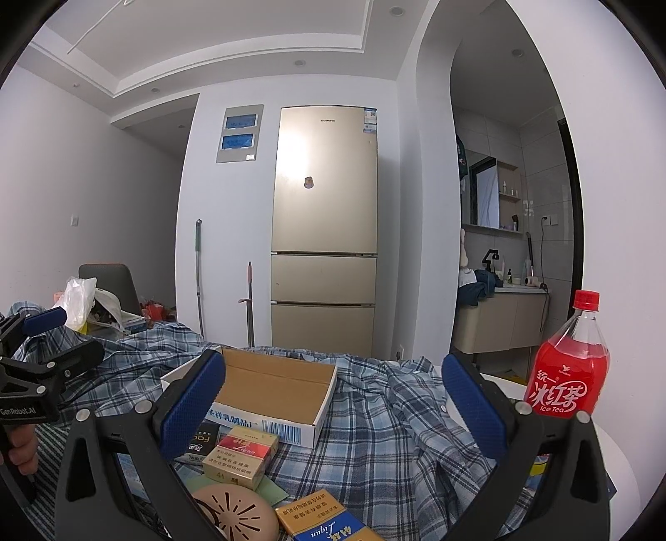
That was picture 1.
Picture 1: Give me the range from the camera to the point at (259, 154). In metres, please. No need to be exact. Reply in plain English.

It's about 1.7 m away.

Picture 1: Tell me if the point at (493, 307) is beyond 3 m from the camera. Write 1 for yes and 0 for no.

0

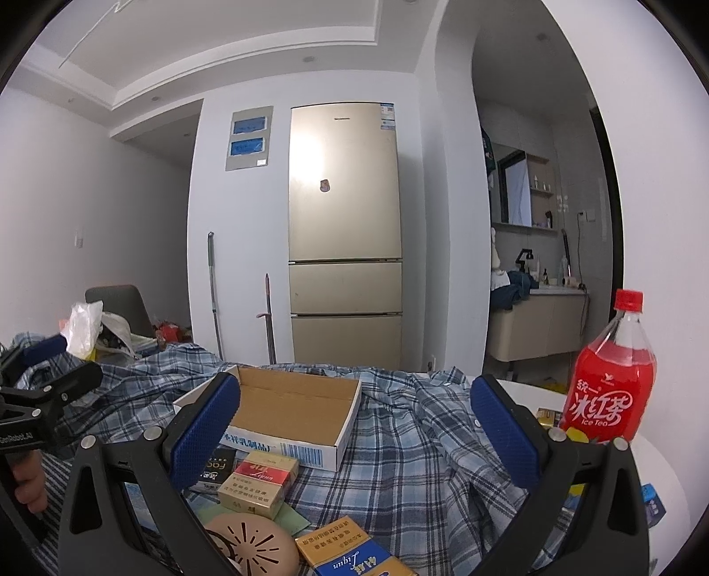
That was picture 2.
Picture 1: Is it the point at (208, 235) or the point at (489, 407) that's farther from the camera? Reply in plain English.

The point at (208, 235) is the farther one.

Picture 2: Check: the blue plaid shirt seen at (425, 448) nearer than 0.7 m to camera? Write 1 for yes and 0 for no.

1

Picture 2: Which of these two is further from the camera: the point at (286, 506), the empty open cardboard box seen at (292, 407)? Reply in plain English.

It would be the empty open cardboard box seen at (292, 407).

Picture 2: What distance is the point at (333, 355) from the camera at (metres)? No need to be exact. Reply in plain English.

1.3 m.

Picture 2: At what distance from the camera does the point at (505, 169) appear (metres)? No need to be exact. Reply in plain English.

Approximately 1.7 m.

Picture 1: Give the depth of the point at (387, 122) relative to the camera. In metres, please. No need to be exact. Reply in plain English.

Roughly 1.7 m from the viewpoint.

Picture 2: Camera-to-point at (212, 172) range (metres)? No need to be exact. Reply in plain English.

Estimated at 1.7 m.

